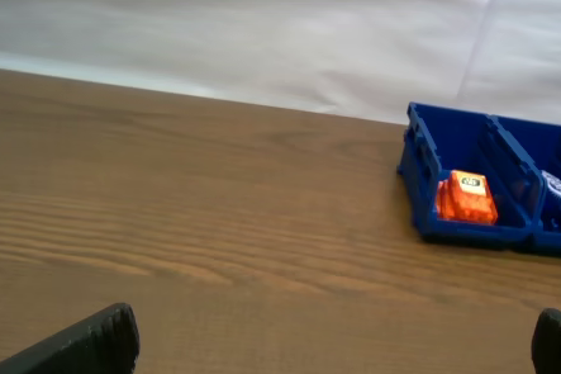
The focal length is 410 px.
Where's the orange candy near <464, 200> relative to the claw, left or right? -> Confirmed: right.
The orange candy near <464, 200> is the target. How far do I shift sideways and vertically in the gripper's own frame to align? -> You'd move 11.1 cm right and 11.5 cm down.
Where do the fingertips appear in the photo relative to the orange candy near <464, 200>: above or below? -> In the photo, the fingertips are below the orange candy near <464, 200>.
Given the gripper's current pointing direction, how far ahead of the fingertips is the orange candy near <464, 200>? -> Roughly 27.4 cm ahead of the tips.
